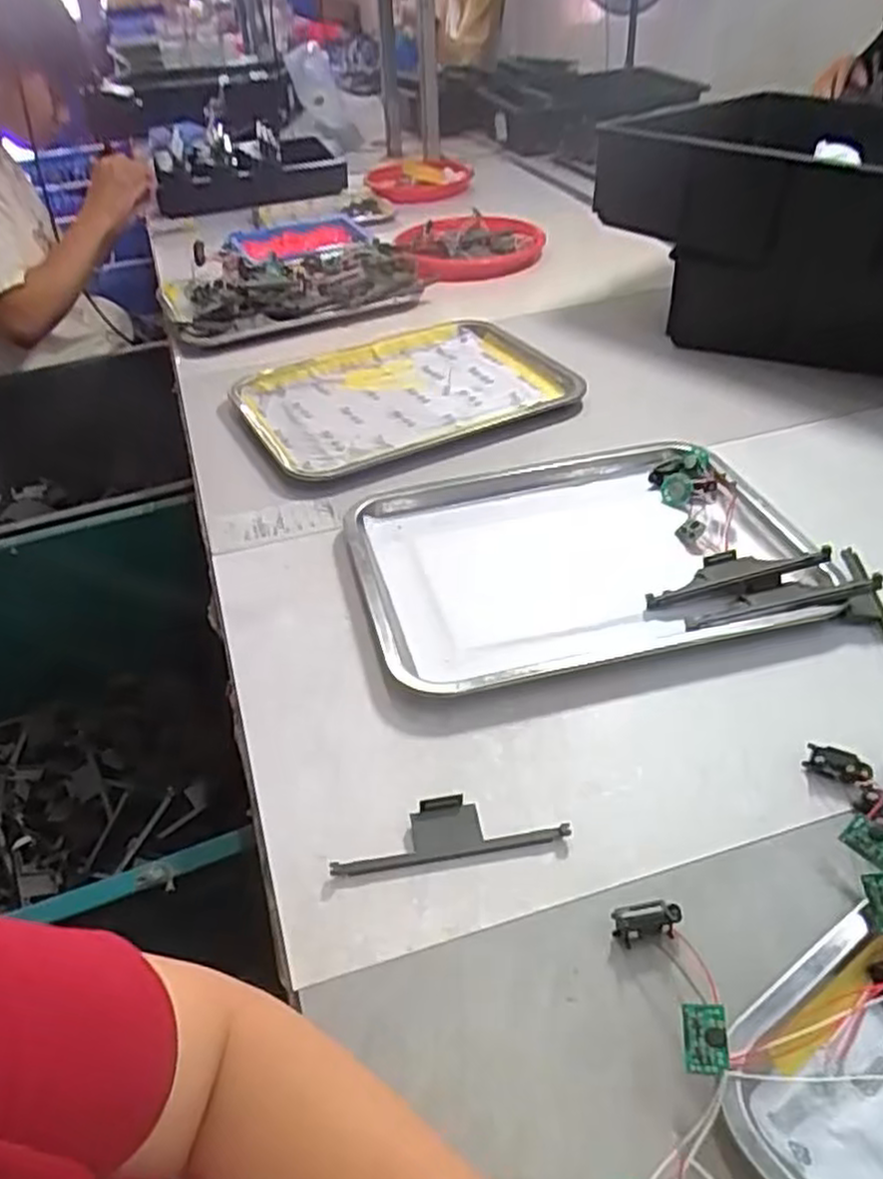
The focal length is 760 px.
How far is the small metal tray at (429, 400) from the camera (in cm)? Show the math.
Edge pixels: (257, 441), (553, 359)
True span: about 35.1 cm
Span in pixels = sqrt((553 - 257)^2 + (441 - 359)^2) = 307 px
Distance from the camera = focal length * true span / span in pixels = 760 * 35.1 / 307 = 86.9 cm
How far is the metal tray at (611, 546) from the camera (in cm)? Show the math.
Edge pixels: (373, 637), (815, 546)
True span: about 37.4 cm
Span in pixels = sqrt((815 - 373)^2 + (637 - 546)^2) = 451 px
Distance from the camera = focal length * true span / span in pixels = 760 * 37.4 / 451 = 63.0 cm
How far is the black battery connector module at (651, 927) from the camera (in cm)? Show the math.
Edge pixels: (612, 931), (682, 917)
True span: about 3.7 cm
Span in pixels = sqrt((682 - 612)^2 + (931 - 917)^2) = 71 px
Distance from the camera = focal length * true span / span in pixels = 760 * 3.7 / 71 = 39.6 cm
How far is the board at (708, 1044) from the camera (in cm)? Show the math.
Edge pixels: (702, 1003), (708, 1076)
True span: about 3.2 cm
Span in pixels = sqrt((708 - 702)^2 + (1076 - 1003)^2) = 73 px
Distance from the camera = focal length * true span / span in pixels = 760 * 3.2 / 73 = 33.3 cm
